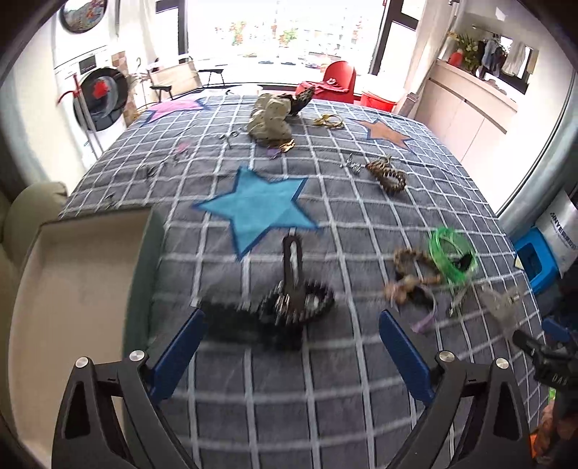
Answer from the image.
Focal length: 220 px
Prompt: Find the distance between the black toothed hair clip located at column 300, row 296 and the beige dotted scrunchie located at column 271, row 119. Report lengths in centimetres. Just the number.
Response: 26.2

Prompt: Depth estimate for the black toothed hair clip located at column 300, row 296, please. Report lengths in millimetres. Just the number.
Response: 165

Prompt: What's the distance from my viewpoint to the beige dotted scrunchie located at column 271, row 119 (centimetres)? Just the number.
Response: 29.2

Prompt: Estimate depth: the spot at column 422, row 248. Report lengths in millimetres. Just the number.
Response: 224

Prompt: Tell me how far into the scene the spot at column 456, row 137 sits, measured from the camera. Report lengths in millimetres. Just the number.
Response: 1208

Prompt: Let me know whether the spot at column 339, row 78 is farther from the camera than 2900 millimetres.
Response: no

